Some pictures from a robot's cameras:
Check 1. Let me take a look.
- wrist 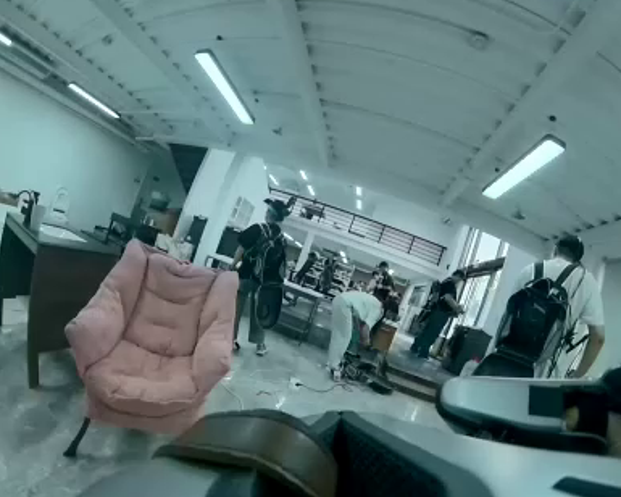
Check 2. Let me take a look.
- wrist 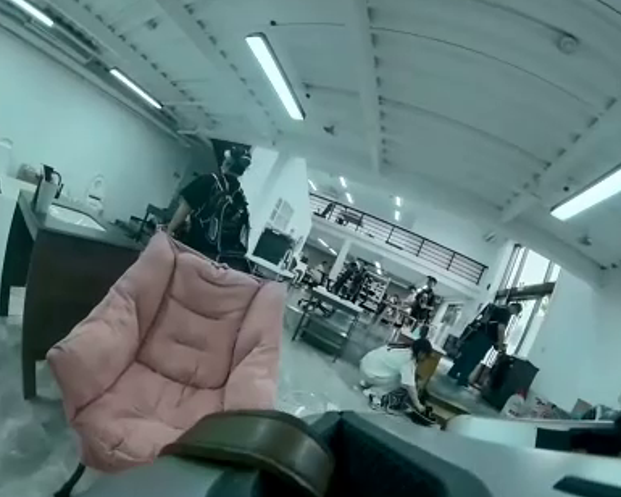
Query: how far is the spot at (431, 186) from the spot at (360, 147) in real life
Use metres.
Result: My estimate is 1.17 m.
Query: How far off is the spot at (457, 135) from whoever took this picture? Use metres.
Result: The depth is 2.28 m.
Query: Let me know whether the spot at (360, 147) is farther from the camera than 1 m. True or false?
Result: true
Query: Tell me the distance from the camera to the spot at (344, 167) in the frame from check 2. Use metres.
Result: I'd say 3.72 m.
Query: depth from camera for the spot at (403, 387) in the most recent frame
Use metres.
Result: Looks like 2.15 m.
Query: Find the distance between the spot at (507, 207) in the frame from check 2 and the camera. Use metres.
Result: Estimated at 2.68 m.
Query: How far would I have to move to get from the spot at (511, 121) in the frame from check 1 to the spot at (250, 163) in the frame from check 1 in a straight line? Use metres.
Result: 3.92 m or so.
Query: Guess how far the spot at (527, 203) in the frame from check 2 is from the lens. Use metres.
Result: Roughly 2.15 m.
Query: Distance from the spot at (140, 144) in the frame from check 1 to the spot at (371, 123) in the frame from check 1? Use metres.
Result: Roughly 5.03 m.
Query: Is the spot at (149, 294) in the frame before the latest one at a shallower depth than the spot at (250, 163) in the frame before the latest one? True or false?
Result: true
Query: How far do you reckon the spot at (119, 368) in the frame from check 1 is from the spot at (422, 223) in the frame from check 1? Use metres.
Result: That's roughly 5.24 m.
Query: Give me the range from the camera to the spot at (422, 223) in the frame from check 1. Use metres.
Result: The spot at (422, 223) in the frame from check 1 sits about 4.87 m away.
